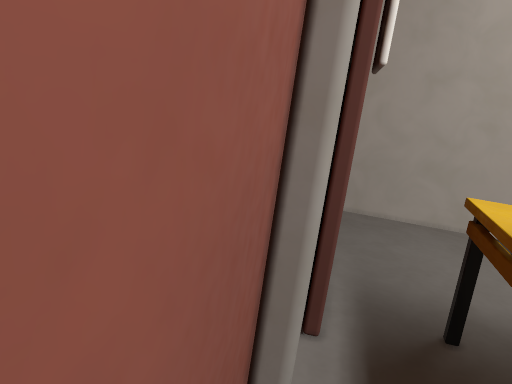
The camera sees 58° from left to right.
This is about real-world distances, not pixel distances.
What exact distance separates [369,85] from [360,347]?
291.0 centimetres

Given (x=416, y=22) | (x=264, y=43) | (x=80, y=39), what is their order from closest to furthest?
(x=80, y=39) < (x=264, y=43) < (x=416, y=22)

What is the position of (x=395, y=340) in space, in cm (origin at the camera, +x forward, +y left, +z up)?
(229.4, -69.4, -73.8)

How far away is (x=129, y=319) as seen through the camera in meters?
0.444

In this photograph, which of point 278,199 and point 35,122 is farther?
point 278,199

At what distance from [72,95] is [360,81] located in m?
1.784

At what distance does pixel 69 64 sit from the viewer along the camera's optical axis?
0.916 ft

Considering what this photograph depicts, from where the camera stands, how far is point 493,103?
4.239 m

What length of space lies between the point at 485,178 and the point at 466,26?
141.0 cm

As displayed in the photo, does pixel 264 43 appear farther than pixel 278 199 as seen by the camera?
No

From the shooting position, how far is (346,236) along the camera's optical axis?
3875 mm

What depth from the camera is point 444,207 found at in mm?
4510

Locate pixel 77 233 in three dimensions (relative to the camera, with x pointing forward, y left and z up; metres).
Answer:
(0.323, 0.125, -0.029)

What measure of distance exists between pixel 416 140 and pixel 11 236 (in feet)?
14.886

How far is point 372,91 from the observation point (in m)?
4.431

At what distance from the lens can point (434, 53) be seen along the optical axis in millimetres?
4256

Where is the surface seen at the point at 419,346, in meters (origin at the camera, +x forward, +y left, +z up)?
(2.270, -0.804, -0.760)

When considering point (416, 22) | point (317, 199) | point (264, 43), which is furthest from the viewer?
point (416, 22)

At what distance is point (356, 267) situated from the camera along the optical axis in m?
3.202

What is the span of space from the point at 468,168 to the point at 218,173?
4.267 m

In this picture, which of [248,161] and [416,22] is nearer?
[248,161]

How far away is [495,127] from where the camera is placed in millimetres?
4276

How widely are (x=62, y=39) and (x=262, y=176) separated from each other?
0.815 meters
